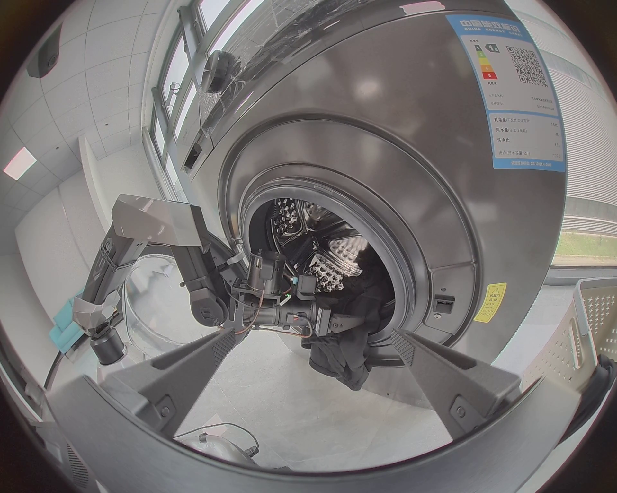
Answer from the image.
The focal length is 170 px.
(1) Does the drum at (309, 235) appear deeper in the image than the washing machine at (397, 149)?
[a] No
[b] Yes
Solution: b
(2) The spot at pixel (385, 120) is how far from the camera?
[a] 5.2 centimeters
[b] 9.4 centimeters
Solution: b
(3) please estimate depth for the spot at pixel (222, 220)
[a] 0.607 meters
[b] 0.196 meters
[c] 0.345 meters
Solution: c
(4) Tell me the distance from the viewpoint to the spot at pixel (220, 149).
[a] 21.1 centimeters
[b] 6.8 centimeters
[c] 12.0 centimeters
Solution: a
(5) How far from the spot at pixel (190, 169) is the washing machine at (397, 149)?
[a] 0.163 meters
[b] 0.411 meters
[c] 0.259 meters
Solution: b
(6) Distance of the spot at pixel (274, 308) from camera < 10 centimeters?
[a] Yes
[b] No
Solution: b
